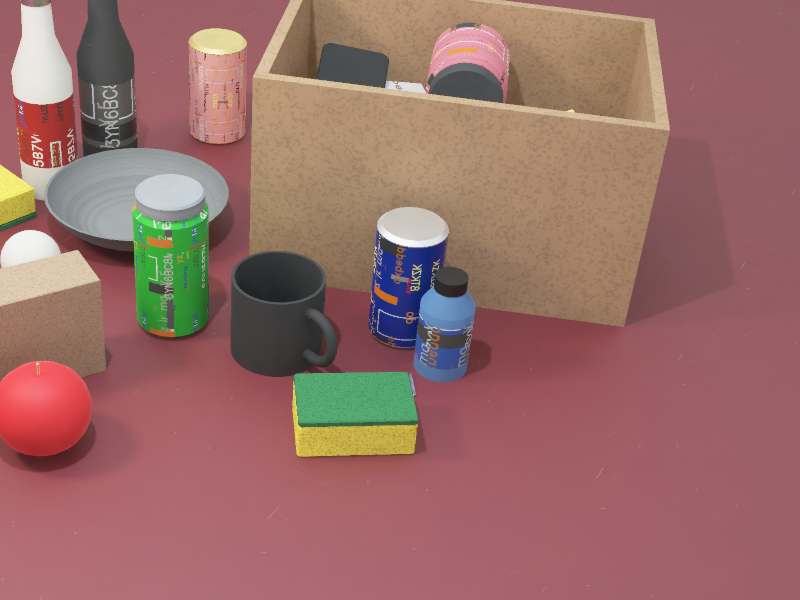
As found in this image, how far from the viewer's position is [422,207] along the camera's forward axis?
1203mm

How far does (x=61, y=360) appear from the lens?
3.601 feet

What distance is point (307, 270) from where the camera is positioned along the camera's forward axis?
45.92 inches

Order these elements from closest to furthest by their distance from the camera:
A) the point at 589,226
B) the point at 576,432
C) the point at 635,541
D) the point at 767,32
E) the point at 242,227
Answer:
the point at 635,541 → the point at 576,432 → the point at 589,226 → the point at 242,227 → the point at 767,32

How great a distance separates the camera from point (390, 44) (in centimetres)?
137.9

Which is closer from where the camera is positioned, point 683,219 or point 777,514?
point 777,514

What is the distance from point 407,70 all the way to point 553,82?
16.1 cm

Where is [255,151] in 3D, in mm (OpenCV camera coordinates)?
(-137, -140, 1189)

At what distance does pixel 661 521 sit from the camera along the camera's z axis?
3.397 ft

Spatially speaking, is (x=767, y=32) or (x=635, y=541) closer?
(x=635, y=541)

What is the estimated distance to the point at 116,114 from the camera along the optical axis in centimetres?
135.9

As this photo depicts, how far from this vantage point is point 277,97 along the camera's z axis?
1.154 metres

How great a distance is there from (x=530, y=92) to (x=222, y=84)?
351 mm

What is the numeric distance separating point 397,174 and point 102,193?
0.361 m

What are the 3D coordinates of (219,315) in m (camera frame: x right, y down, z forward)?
(-0.174, 0.015, 1.214)

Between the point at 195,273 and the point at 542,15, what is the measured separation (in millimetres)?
480

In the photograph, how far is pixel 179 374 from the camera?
1.137 meters
